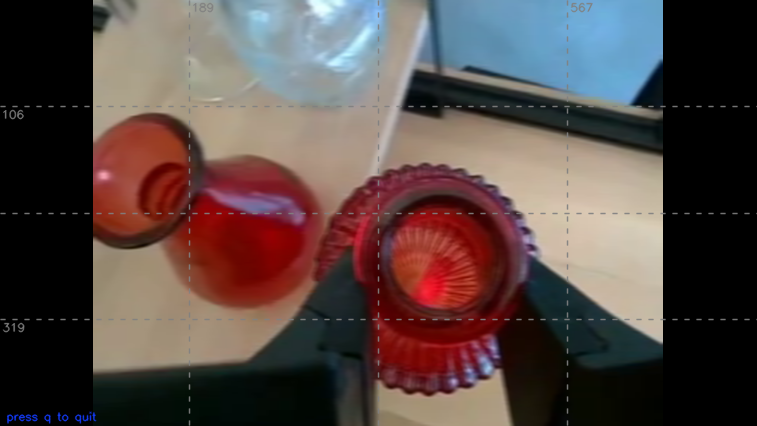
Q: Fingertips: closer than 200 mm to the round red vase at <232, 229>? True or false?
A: true
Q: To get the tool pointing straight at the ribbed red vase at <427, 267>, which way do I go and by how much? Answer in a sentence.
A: It needs 2 mm to the left and 9 mm up.
